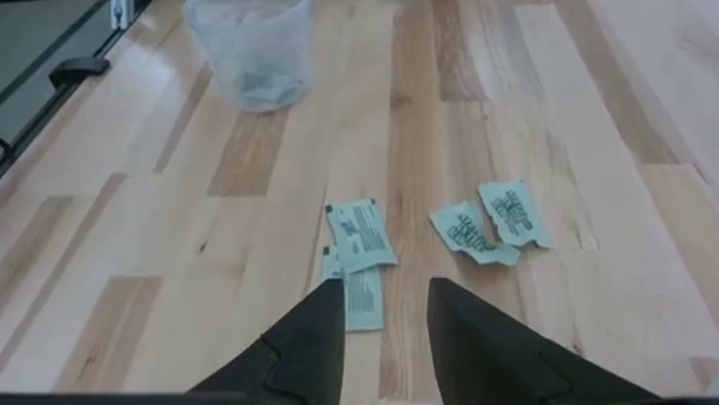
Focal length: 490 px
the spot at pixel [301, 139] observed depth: 39.7 centimetres.
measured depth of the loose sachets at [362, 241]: 31.1 centimetres.
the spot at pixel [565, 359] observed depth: 6.9 centimetres.
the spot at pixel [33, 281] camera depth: 30.8 centimetres.
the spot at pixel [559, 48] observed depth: 47.2 centimetres.
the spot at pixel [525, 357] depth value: 6.9 centimetres.
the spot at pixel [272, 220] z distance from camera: 33.4 centimetres.
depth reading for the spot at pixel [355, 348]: 26.0 centimetres.
